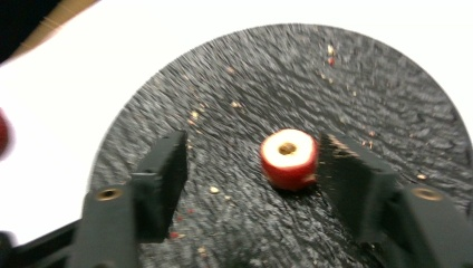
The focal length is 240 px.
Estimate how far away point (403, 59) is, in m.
0.139
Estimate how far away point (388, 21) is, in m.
0.194
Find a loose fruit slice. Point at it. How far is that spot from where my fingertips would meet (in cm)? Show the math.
Where the fingertips would meet: at (255, 147), depth ~ 11.2 cm
Loose fruit slice: at (288, 158), depth ~ 11.8 cm
Forward = object depth - fingertip depth = 11.8 - 11.2 = 0.6 cm
Right of the fingertips ~ 1.7 cm
Down from the fingertips ~ 0.5 cm
Straight-line distance = sqrt(forward**2 + right**2 + down**2) = sqrt(0.6**2 + 1.7**2 + 0.5**2) = 1.9 cm
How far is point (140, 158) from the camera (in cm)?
16.5
